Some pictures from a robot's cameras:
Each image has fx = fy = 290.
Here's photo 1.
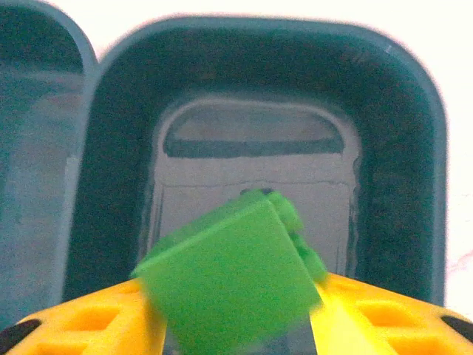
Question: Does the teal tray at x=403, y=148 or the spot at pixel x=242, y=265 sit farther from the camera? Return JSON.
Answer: {"value": "teal tray at x=403, y=148"}

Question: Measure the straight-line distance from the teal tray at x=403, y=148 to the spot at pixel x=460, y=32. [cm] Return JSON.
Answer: {"value_cm": 10.9}

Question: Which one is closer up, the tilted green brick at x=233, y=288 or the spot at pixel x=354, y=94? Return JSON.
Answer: {"value": "tilted green brick at x=233, y=288"}

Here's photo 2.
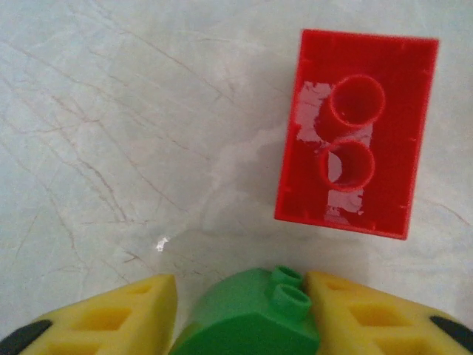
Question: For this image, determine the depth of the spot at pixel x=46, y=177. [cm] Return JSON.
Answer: {"value_cm": 10.7}

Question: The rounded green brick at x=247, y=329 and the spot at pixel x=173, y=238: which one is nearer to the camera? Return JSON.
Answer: {"value": "rounded green brick at x=247, y=329"}

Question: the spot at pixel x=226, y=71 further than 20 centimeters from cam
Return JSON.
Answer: {"value": false}

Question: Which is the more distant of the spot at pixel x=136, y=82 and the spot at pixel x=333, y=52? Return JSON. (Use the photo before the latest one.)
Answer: {"value": "spot at pixel x=136, y=82"}

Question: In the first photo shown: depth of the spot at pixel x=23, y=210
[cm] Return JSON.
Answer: {"value_cm": 20.5}

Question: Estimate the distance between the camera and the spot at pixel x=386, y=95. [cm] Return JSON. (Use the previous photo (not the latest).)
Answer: {"value_cm": 14.7}

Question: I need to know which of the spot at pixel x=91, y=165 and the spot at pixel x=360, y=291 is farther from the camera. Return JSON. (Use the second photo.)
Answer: {"value": "spot at pixel x=91, y=165"}

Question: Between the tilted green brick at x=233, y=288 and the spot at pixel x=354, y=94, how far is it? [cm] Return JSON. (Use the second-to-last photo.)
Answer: {"value_cm": 13.9}

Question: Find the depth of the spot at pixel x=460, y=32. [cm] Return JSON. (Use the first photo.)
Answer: {"value_cm": 19.1}

